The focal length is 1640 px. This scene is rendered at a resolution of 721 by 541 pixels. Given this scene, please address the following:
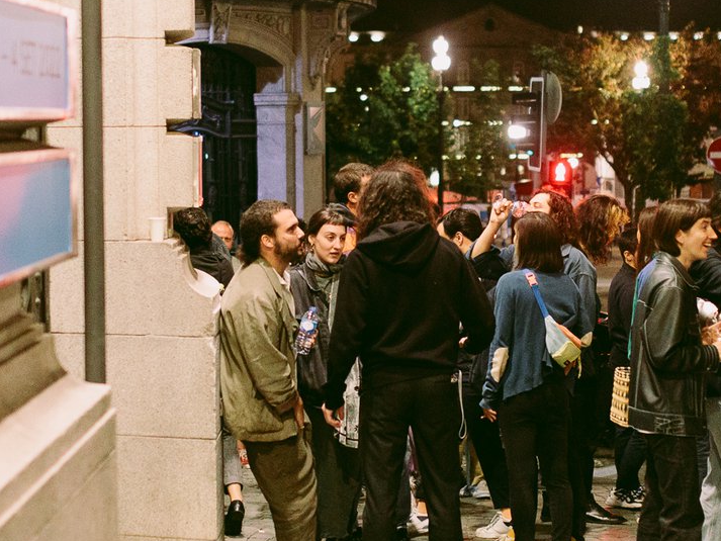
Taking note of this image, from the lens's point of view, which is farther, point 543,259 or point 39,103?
point 543,259

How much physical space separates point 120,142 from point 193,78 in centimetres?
50

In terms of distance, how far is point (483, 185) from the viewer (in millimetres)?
70462

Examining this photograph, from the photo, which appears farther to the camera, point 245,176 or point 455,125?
point 455,125

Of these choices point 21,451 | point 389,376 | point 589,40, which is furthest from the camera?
point 589,40

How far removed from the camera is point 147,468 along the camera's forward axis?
7.90m

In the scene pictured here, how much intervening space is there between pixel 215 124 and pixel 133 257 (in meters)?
14.3

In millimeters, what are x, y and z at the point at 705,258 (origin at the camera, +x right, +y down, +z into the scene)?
(1561, -57, 7445)

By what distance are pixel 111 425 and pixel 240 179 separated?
17.9 meters

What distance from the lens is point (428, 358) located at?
757 cm

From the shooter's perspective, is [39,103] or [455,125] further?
[455,125]

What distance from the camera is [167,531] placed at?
7913mm

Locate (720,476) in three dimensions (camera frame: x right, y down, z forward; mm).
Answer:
(1721, 984, 7903)

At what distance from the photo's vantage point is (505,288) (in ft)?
28.7

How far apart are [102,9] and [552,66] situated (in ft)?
172

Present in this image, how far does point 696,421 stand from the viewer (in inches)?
284

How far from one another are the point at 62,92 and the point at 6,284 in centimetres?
69

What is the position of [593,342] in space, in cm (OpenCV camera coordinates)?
(140, 43, 991)

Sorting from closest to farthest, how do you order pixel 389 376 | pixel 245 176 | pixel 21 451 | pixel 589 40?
1. pixel 21 451
2. pixel 389 376
3. pixel 245 176
4. pixel 589 40

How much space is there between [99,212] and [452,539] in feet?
8.44

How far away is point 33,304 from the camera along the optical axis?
5703 mm

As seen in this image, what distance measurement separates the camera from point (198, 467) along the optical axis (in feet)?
25.7

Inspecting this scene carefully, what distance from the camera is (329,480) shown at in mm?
8869
